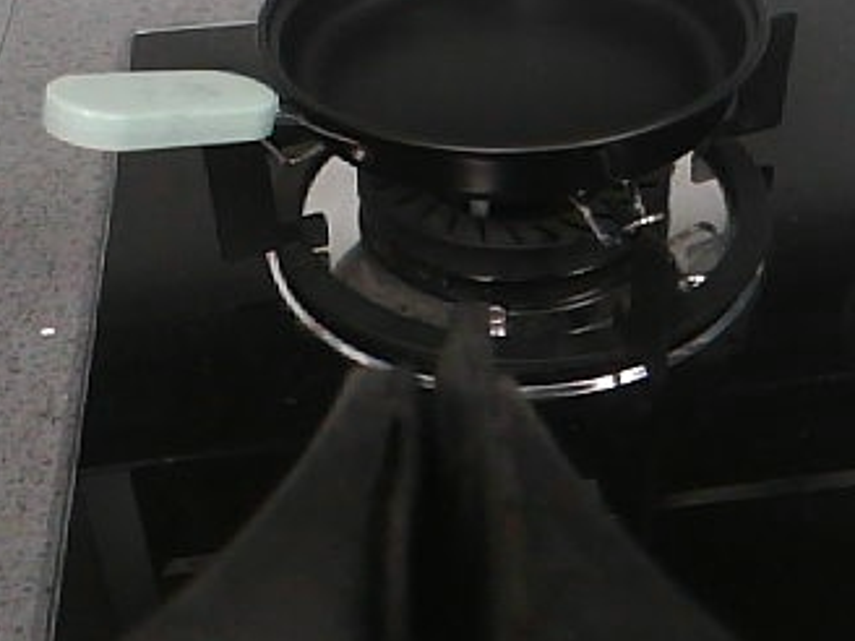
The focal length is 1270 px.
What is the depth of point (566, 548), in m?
0.084
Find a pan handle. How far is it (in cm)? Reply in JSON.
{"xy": [168, 110], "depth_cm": 32.6}
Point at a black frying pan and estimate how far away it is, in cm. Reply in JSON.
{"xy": [509, 53], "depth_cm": 45.3}
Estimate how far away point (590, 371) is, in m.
0.391
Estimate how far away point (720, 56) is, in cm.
41.6
